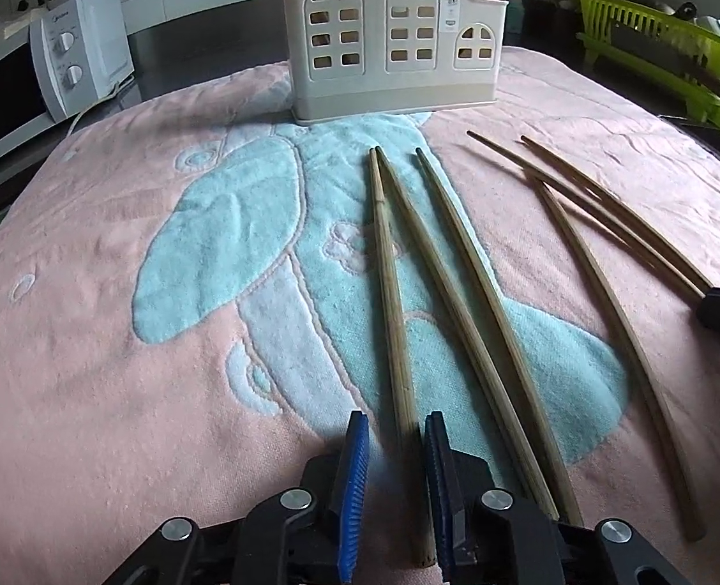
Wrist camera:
Input: Can you estimate how far the green dish rack near column 682, row 59 is from the holder near column 392, row 49?
Output: That's roughly 601 millimetres.
Input: In terms of distance from the camera, does the green dish rack near column 682, row 59 exceed the spot at pixel column 494, row 441? (yes/no)
Output: Yes
Input: Estimate the extra distance from the camera to the holder near column 392, row 49 compared with the spot at pixel column 404, row 578.
Output: 185 millimetres more distance.
